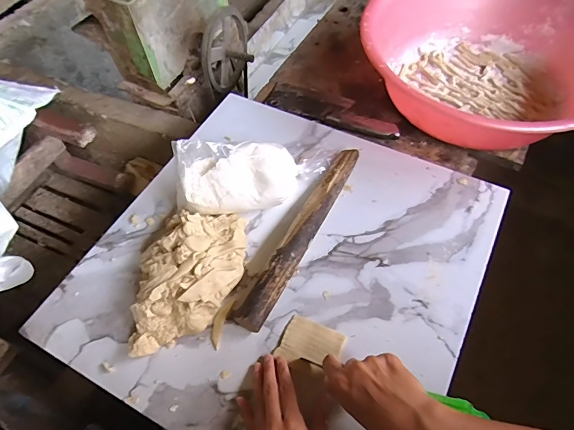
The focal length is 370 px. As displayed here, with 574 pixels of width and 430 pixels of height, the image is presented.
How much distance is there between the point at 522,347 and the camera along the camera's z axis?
4.107ft

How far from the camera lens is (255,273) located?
0.49 meters

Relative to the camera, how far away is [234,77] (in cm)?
114.0

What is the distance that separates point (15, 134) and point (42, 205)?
0.27 metres

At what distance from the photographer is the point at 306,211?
1.676 ft

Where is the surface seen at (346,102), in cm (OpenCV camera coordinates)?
(10.6, -19.7, 67.1)

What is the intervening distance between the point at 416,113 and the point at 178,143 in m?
0.36

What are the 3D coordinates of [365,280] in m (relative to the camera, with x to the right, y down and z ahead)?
(0.103, 0.088, 0.478)

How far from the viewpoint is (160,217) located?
1.800 ft

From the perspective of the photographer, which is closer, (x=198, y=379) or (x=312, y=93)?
(x=198, y=379)

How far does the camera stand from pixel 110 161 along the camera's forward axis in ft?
3.72

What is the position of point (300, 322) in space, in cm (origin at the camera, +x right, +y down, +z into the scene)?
(1.7, 13.5, 45.1)

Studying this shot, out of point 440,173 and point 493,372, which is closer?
point 440,173

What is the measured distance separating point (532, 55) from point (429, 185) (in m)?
0.37

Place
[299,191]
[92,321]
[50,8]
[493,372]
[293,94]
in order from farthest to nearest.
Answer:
[50,8]
[493,372]
[293,94]
[299,191]
[92,321]

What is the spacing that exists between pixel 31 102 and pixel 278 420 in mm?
926

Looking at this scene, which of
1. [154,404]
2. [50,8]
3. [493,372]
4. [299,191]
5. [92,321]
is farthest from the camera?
[50,8]

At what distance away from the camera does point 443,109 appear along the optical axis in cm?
50.3

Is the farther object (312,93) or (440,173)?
(312,93)

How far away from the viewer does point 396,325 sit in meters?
0.44

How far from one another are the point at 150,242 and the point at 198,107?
2.012ft

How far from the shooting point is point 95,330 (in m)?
0.46

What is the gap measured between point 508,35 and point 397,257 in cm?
53.3
